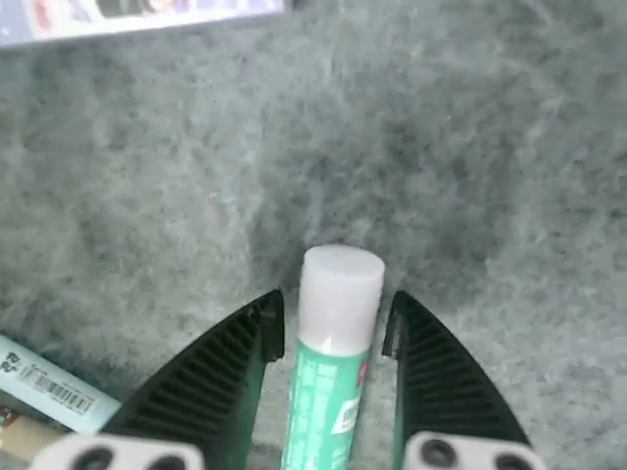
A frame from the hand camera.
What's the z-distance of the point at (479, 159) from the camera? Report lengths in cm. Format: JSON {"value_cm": 10.9}
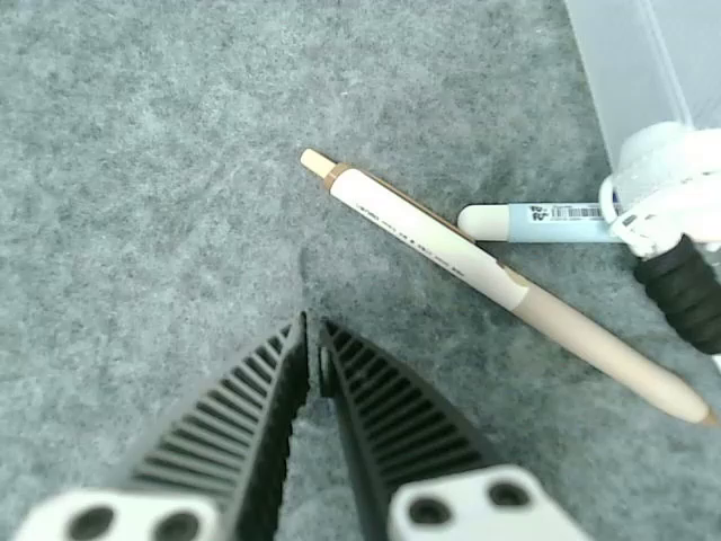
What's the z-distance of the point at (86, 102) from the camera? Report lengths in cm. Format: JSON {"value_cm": 19.0}
